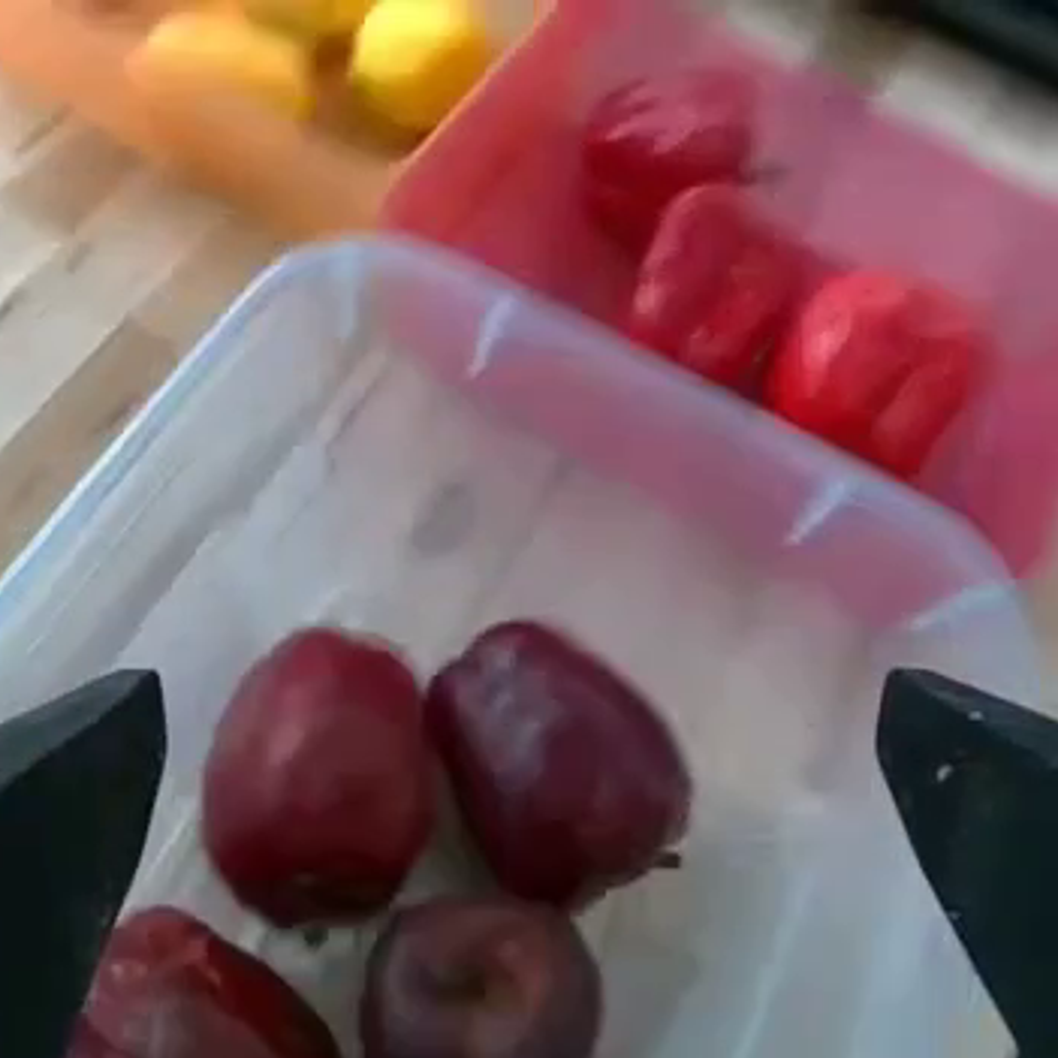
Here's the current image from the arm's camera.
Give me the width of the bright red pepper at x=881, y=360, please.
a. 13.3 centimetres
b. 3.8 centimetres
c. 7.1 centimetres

c

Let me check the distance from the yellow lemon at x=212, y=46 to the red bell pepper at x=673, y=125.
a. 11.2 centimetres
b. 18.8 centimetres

b

